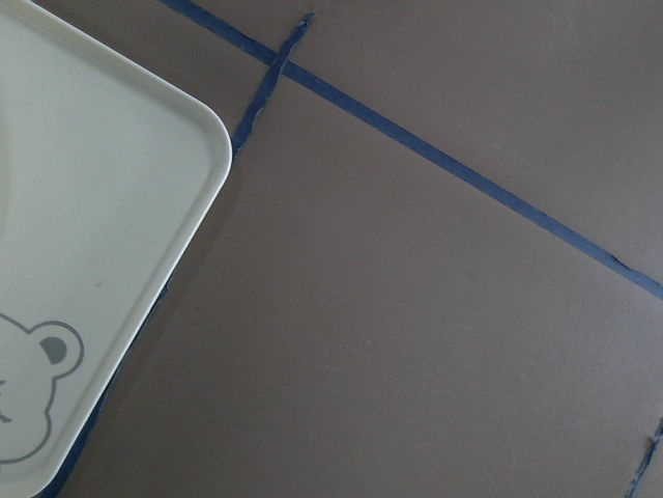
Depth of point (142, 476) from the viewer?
12.1 inches

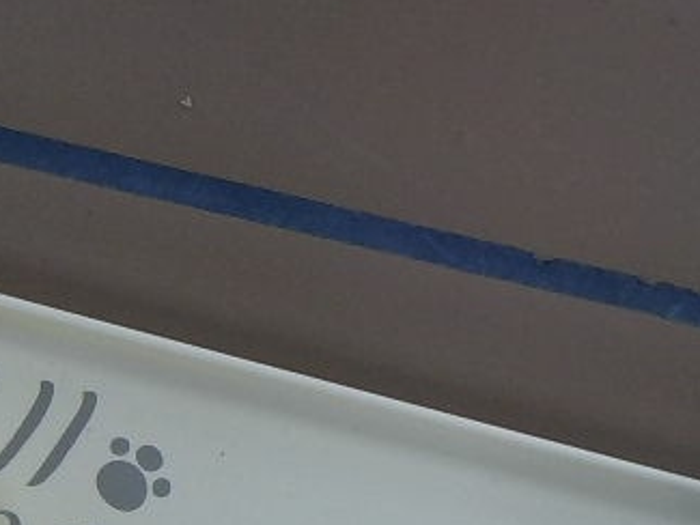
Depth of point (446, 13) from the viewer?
11.5 inches

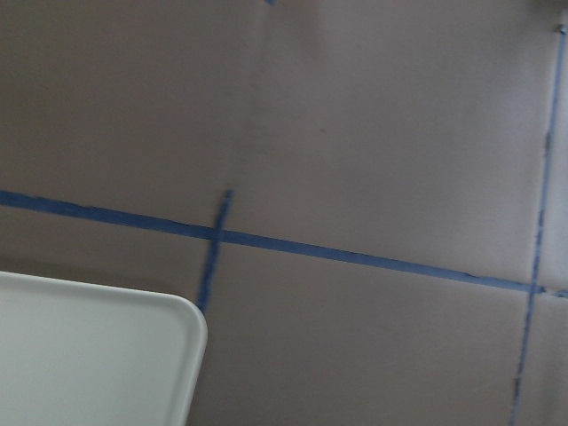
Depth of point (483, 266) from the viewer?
18.4 inches

